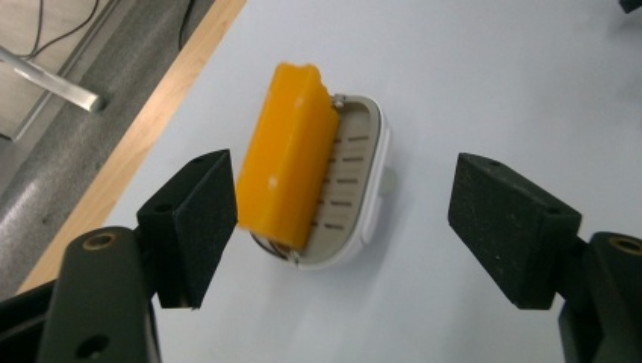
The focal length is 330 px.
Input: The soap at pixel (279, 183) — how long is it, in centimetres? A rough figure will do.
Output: 11 cm
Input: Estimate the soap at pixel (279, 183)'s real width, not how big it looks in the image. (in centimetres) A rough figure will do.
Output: 6 cm
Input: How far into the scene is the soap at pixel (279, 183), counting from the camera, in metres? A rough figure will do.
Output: 0.20 m
